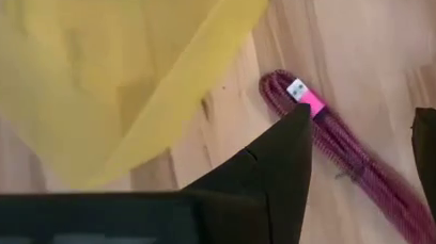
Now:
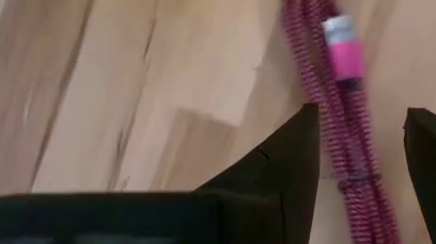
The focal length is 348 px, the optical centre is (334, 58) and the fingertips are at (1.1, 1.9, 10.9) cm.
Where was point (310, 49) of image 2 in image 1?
[288, 109]
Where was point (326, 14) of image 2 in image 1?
[286, 83]
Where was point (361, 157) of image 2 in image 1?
[353, 155]
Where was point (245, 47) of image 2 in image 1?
[257, 129]
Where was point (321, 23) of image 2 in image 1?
[286, 90]
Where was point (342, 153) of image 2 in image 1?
[339, 157]
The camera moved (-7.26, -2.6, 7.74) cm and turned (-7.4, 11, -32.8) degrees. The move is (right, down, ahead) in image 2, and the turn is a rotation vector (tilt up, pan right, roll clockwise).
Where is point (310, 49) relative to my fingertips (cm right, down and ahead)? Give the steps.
Match in image 1: (288, 109)
Lens distortion: small
With the camera's turn undone = (288, 109) rotated by (7.4, -11, 32.8) degrees = (213, 14)
Disparity in x = 213 - 310 = -97 px
Pixels from centre = 213 - 334 = -121 px
Depth = (focal length * move right - pixels from centre * move ahead) / disparity = (348 * (-7.26) - (-121) * 7.74) / (-97) = (-2526.48 - (-936.54)) / (-97) = -1589.94 / (-97) = 16.4 cm
Right of the camera = (x - centre x) * depth / focal length = (310 - 334) * 16.4 / 348 = -1.1 cm
Down from the camera = (y - centre y) * depth / focal length = (49 - 58) * 16.4 / 348 = -0.4 cm
From the fingertips = (right, down, depth) - fingertips = (-1.1, -0.4, 16.4) - (1.1, 1.9, 10.9) = (-2.2, -2.3, 5.5) cm
Between the fingers? no
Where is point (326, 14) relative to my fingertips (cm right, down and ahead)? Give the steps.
Match in image 1: (286, 83)
Lens distortion: small
With the camera's turn undone = (286, 83) rotated by (7.4, -11, 32.8) degrees = (225, -11)
Disparity in x = 225 - 326 = -101 px
Pixels from centre = 225 - 334 = -109 px
Depth = (focal length * move right - pixels from centre * move ahead) / disparity = (348 * (-7.26) - (-109) * 7.74) / (-101) = (-2526.48 - (-843.66)) / (-101) = -1682.82 / (-101) = 16.7 cm
Right of the camera = (x - centre x) * depth / focal length = (326 - 334) * 16.7 / 348 = -0.4 cm
Down from the camera = (y - centre y) * depth / focal length = (14 - 58) * 16.7 / 348 = -2.1 cm
From the fingertips = (right, down, depth) - fingertips = (-0.4, -2.1, 16.7) - (1.1, 1.9, 10.9) = (-1.5, -4.0, 5.8) cm
Between the fingers? no
